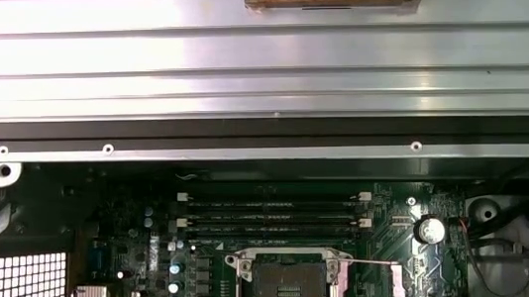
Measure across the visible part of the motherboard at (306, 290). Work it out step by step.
Real span ≈ 29.9 cm
Endpoints: (80, 286), (467, 294)
Span in pixels = √((467 - 80)² + (294 - 286)²) = 387 px
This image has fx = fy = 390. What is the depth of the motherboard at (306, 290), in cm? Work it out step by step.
Depth = focal length × real span / span in pixels = 390 × 29.9 / 387 = 30.1 cm
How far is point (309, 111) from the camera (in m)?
0.350
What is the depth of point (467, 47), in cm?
34.8
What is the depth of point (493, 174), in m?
0.271
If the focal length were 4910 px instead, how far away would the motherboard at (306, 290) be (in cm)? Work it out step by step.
Depth = focal length × real span / span in pixels = 4910 × 29.9 / 387 = 379.4 cm
